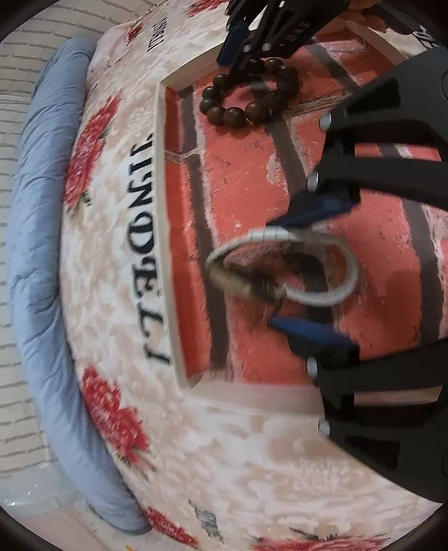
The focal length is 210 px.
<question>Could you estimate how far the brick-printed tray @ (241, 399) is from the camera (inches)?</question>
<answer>5.0</answer>
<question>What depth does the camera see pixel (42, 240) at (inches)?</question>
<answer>14.2</answer>
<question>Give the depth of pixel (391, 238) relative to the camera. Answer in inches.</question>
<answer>3.7</answer>
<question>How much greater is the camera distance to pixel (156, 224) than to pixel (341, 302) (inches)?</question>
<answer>1.7</answer>
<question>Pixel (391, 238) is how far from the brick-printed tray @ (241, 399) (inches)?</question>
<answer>5.5</answer>
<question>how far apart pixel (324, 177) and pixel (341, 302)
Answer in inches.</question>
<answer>3.2</answer>
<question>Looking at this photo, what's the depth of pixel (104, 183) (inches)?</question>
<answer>10.7</answer>
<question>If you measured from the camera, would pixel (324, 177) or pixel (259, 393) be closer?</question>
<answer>pixel (324, 177)</answer>
